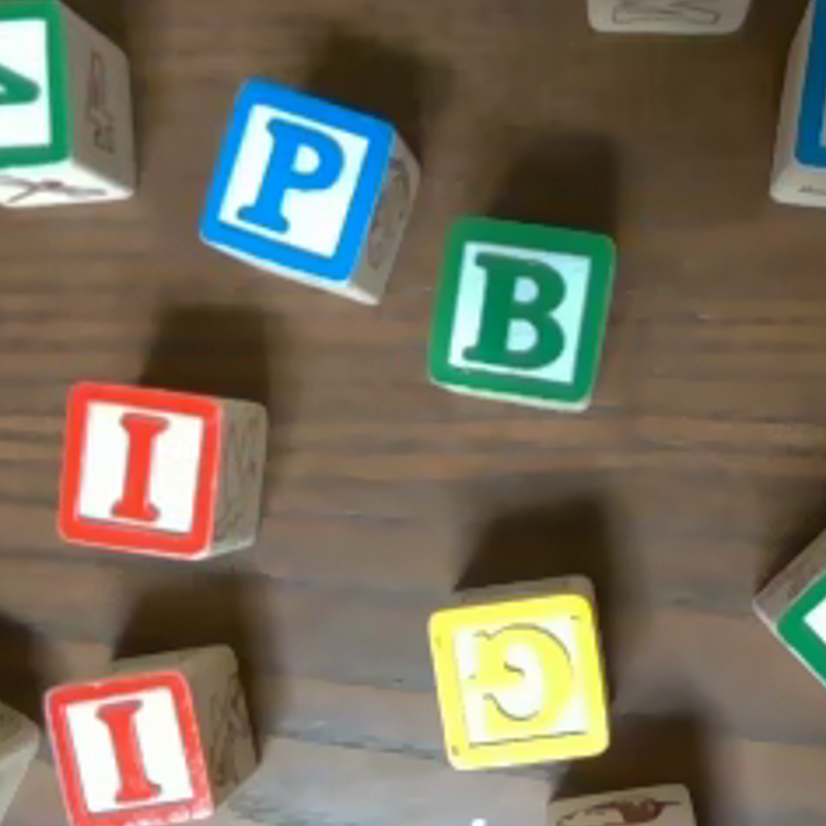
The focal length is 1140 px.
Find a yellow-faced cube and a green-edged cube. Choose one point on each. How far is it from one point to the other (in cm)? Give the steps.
Yellow-faced cube: at (512, 635), depth ≈ 20.8 cm
Green-edged cube: at (523, 313), depth ≈ 20.2 cm
Difference across the image ≈ 5.7 cm
Depth difference = 20.8 - 20.2 = 0.6 cm
Total distance = √(difference across the image² + depth difference²) = √(5.7² + 0.6²) = 5.7 cm
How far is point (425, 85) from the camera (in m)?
0.229
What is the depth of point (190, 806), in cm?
22.1
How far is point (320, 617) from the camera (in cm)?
24.4
